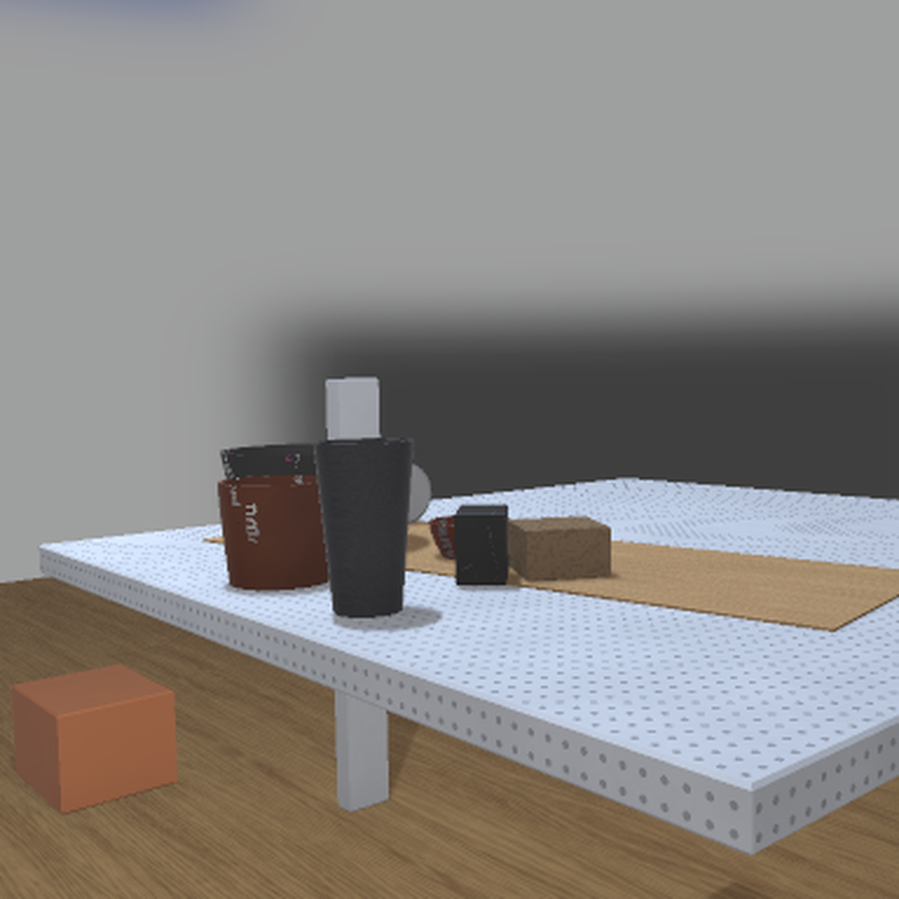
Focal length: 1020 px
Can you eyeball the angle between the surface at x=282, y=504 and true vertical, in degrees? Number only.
4

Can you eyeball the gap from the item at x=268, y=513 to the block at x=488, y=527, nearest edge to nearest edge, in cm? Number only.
9

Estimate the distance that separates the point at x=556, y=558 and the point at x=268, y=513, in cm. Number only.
21

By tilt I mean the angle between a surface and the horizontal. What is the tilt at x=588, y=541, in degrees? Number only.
89

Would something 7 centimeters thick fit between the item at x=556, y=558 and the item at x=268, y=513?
yes

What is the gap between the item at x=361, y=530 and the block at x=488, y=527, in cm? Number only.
6

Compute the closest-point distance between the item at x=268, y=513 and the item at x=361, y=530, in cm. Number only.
6

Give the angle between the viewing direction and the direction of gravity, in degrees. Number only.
86

